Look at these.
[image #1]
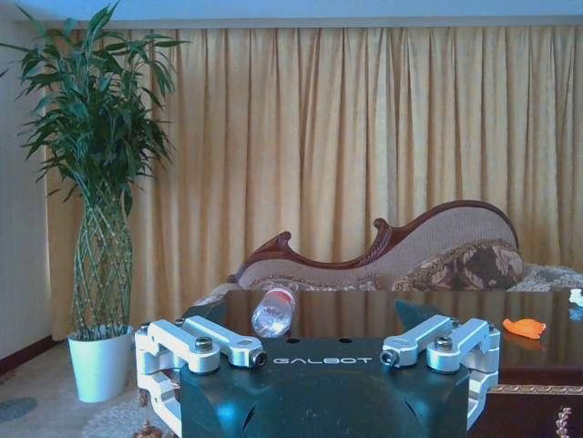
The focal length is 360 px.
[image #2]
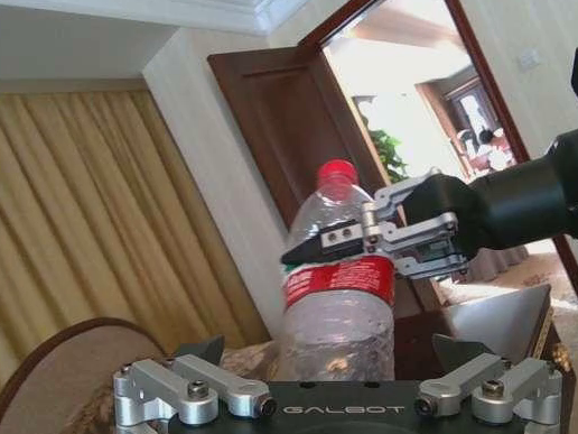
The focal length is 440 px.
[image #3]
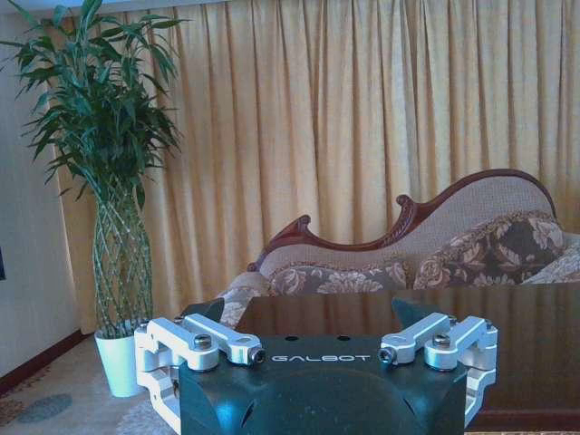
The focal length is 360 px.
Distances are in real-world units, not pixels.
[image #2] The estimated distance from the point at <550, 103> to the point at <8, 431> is 259 centimeters.
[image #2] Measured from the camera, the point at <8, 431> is 144 centimeters away.
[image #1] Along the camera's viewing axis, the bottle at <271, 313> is 58 centimeters out.
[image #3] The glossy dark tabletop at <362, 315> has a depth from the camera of 70 centimeters.
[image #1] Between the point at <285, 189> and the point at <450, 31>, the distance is 168 centimeters.
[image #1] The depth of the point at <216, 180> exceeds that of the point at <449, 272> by 81 centimeters.
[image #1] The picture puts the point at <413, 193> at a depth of 264 centimeters.
